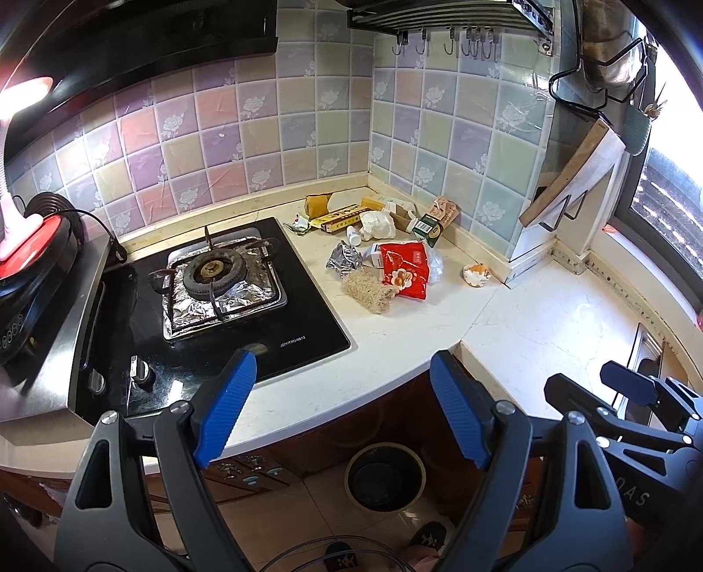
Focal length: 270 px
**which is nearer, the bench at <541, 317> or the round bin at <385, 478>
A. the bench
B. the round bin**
A

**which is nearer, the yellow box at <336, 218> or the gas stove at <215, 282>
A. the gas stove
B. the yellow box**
A

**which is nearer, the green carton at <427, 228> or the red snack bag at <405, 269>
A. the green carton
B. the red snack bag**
B

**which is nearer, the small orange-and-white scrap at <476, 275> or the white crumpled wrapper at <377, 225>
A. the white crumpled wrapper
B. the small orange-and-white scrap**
B

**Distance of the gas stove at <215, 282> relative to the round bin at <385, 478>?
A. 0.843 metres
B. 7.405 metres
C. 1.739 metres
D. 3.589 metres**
A

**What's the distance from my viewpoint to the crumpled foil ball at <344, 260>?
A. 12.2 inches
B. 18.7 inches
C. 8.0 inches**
B

